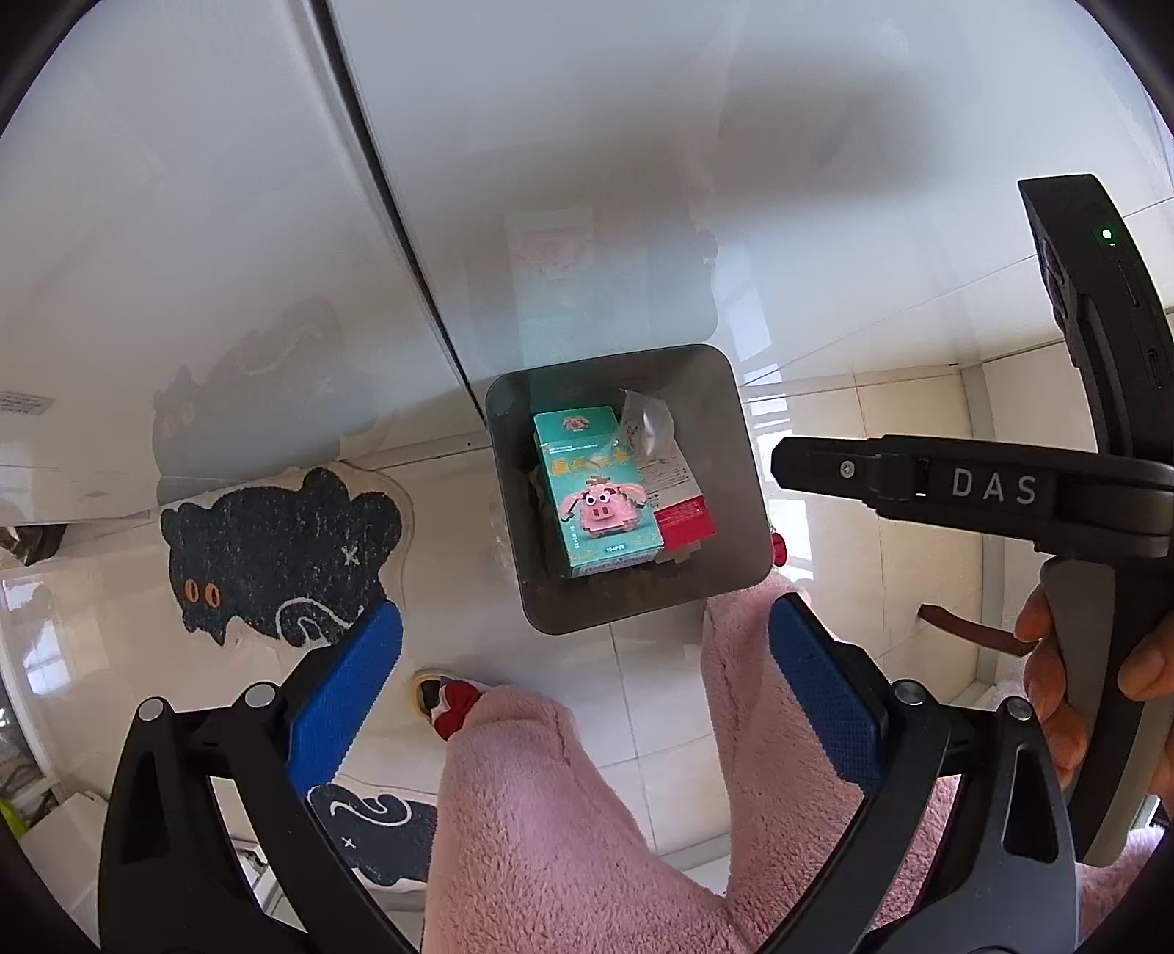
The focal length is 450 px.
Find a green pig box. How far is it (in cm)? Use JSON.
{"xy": [609, 528], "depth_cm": 36.4}
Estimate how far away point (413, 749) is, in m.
0.64
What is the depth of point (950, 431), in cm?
84.7
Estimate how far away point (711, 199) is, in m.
0.13
